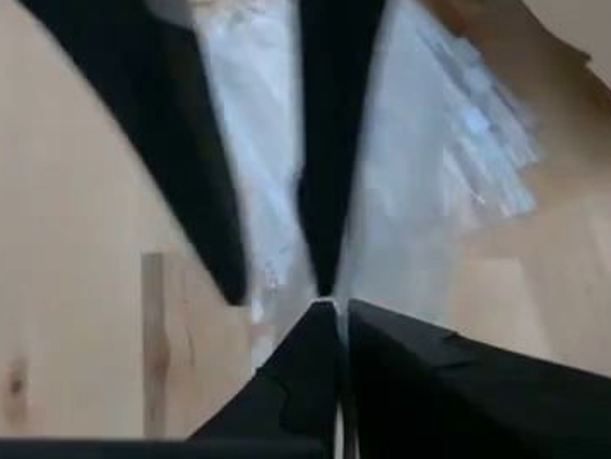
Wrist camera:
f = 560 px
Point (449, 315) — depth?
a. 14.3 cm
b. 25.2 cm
b
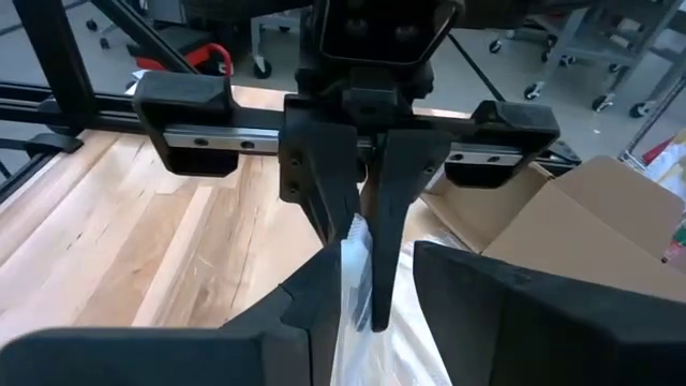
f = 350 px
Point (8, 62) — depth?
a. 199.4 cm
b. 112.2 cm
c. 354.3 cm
a
